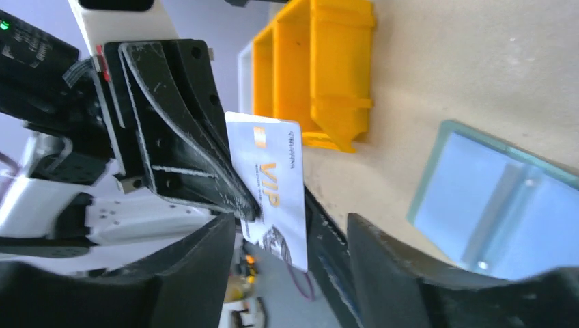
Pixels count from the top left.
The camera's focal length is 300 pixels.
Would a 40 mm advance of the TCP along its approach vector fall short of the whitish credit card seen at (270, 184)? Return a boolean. False
